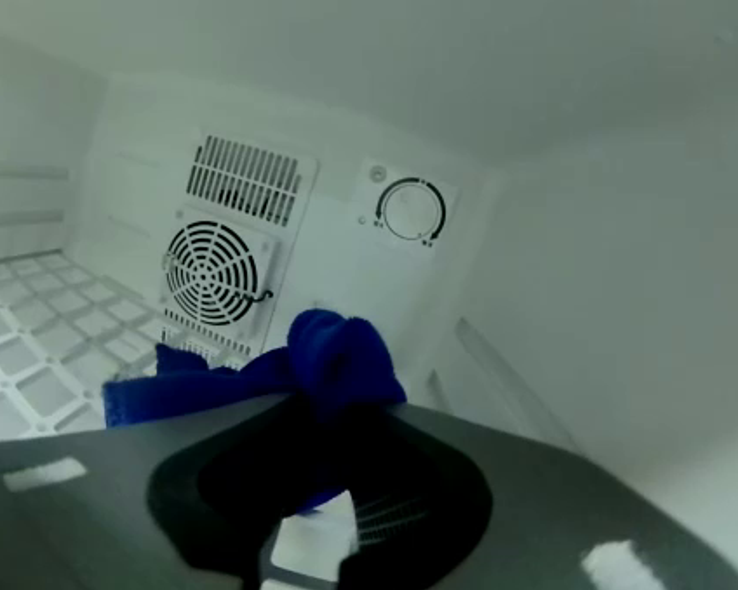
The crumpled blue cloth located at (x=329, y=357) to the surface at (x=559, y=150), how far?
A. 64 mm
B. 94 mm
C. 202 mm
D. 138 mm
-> D.
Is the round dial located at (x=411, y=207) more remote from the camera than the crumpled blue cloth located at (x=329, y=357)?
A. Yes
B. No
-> A.
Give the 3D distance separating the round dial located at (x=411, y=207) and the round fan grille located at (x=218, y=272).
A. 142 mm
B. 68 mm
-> A.
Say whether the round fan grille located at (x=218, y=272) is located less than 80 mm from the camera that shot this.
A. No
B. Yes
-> A.
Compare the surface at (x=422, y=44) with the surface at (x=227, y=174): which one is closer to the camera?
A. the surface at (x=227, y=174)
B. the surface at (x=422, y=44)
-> B.
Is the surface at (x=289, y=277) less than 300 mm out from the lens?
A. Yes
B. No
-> A.
